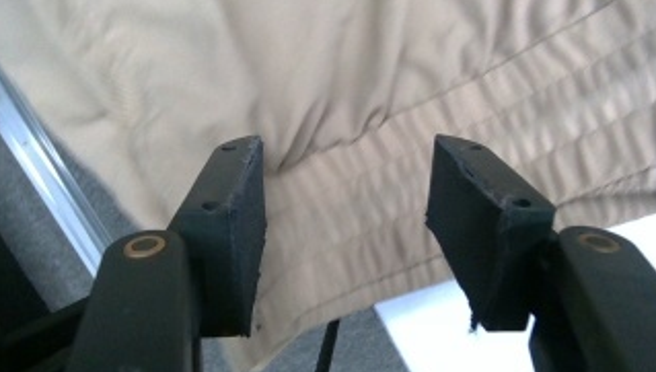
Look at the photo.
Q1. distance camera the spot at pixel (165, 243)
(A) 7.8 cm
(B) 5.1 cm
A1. A

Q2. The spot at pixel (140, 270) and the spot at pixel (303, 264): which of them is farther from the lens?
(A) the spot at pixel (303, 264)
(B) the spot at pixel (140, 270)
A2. A

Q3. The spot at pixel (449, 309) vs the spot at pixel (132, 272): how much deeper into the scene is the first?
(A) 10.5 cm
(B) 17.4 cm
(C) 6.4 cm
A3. B

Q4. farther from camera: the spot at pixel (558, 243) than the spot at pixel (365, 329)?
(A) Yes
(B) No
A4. B

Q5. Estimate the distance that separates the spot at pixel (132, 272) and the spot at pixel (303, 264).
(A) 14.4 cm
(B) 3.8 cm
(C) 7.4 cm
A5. A

